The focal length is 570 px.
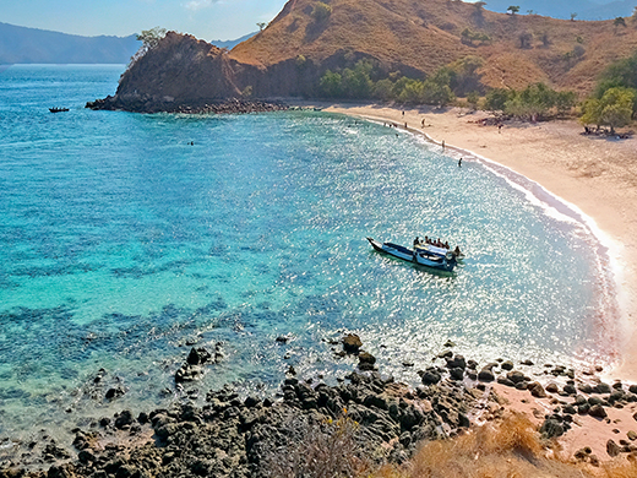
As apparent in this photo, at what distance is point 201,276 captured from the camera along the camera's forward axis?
105 ft

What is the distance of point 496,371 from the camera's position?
81.2 ft

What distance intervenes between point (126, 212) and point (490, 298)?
86.7 feet

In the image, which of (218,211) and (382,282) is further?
(218,211)

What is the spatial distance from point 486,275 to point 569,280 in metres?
4.13

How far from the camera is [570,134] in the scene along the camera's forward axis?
7767 centimetres

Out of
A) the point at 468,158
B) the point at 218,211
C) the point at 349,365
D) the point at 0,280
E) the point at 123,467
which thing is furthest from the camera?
the point at 468,158

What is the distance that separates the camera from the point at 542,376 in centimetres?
2457

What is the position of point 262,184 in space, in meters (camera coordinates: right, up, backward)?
(-5.53, 5.31, -52.83)

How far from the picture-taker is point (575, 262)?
3599 cm

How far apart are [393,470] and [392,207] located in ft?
107

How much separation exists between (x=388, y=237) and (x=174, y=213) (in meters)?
16.2

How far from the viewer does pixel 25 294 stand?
28.0 m

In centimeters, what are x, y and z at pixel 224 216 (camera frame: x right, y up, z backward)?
(-739, 191, -4306)

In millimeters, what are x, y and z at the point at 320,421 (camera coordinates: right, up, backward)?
(-135, -5150, -17855)

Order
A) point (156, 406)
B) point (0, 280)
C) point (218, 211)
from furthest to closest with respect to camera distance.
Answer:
point (218, 211) > point (0, 280) > point (156, 406)

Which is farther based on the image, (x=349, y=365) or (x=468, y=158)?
(x=468, y=158)

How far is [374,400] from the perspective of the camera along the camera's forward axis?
20905 mm

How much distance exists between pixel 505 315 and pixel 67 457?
20.6 m

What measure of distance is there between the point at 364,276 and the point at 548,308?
9.11m

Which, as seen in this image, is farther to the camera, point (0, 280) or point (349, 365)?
point (0, 280)

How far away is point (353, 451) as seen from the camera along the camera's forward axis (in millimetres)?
15028

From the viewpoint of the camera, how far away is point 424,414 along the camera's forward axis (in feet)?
66.9
